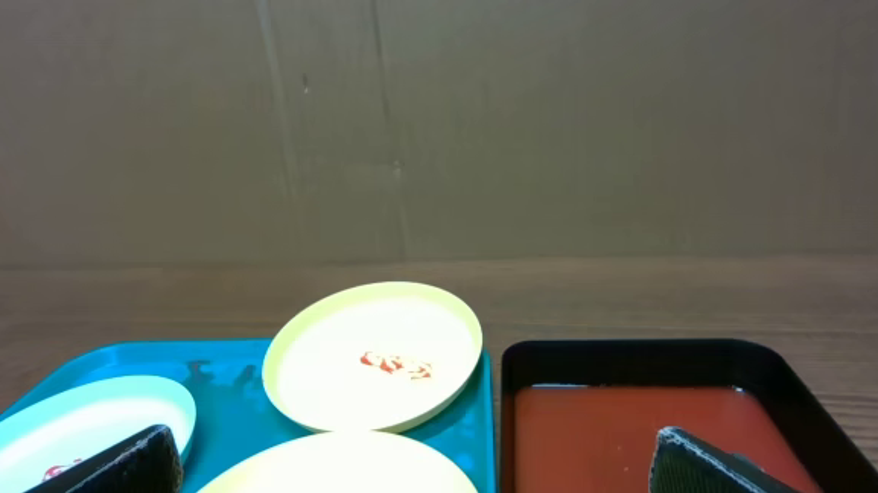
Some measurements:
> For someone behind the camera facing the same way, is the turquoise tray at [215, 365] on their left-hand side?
yes
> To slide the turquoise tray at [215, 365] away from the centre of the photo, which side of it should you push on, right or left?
right
